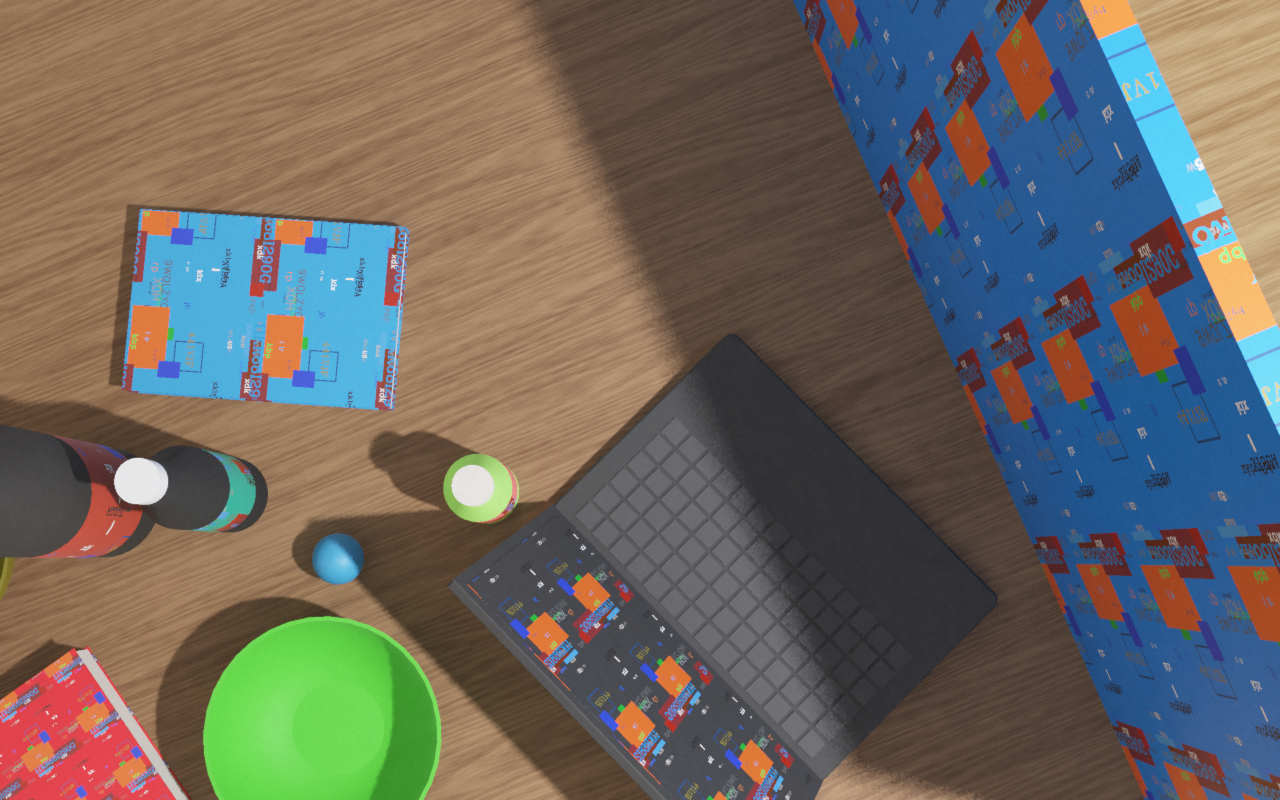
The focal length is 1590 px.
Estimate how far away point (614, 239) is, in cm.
128.7
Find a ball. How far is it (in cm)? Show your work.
Pixel: (338, 559)
Endpoints: (320, 541), (355, 576)
Apparent size = sqrt((355 - 320)^2 + (576 - 541)^2) = 49 px
Actual size: about 3.8 cm
Depth = focal length * actual size / apparent size = 1590 * 3.8 / 49 = 123.3 cm
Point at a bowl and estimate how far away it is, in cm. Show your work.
Pixel: (322, 717)
Endpoints: (207, 708), (437, 708)
Apparent size = 437 - 207 = 230 px
Actual size: about 17.2 cm
Depth = focal length * actual size / apparent size = 1590 * 17.2 / 230 = 118.9 cm
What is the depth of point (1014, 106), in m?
0.885
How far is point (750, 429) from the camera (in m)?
1.259
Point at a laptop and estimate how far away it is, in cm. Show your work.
Pixel: (727, 592)
Endpoints: (593, 466), (865, 737)
Apparent size = sqrt((865 - 593)^2 + (737 - 466)^2) = 384 px
Actual size: about 29.9 cm
Depth = focal length * actual size / apparent size = 1590 * 29.9 / 384 = 123.8 cm
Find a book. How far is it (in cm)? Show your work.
Pixel: (266, 309)
Endpoints: (131, 300), (401, 319)
Apparent size = sqrt((401 - 131)^2 + (319 - 300)^2) = 271 px
Actual size: about 21.5 cm
Depth = focal length * actual size / apparent size = 1590 * 21.5 / 271 = 126.1 cm
